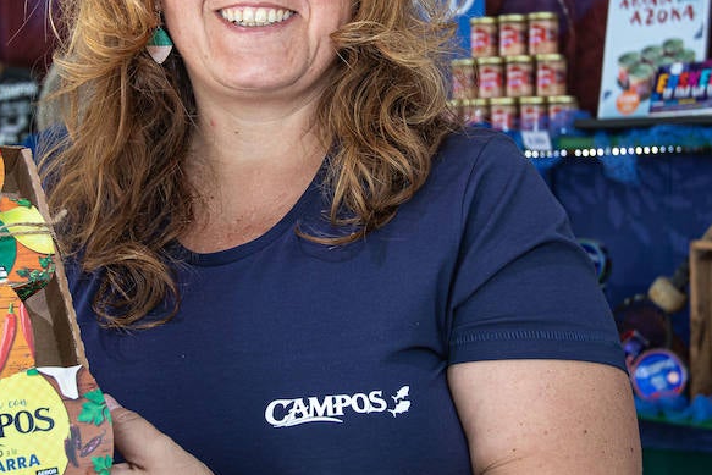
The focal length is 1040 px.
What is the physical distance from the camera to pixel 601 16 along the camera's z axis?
328 cm

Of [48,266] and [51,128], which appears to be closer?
[48,266]

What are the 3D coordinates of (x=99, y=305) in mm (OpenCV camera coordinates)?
(-280, 73, 1144)

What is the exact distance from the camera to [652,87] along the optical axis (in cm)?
297

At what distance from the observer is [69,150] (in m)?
1.32

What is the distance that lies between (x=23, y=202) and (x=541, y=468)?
53 centimetres

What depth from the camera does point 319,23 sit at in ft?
3.78

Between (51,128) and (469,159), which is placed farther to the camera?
(51,128)

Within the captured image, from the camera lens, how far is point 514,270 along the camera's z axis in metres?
1.01

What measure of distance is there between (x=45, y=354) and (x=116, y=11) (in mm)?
495

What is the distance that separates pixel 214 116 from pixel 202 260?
200mm

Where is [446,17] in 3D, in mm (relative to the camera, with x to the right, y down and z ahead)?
(119, -289, 1337)

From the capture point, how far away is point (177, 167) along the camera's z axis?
1273mm

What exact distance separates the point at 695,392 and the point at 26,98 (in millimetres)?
3029

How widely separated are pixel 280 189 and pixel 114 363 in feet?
0.85

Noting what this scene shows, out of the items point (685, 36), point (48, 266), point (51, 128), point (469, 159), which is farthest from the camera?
point (685, 36)

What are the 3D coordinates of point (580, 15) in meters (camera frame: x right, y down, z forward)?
(0.74, -0.73, 3.34)

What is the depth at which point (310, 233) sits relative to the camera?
108cm

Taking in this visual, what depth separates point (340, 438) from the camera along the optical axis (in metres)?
1.01

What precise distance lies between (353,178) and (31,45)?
157 inches

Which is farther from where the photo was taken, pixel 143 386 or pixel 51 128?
pixel 51 128

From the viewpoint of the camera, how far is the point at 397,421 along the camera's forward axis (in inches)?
39.6

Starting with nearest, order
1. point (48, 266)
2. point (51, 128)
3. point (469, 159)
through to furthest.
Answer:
point (48, 266) < point (469, 159) < point (51, 128)
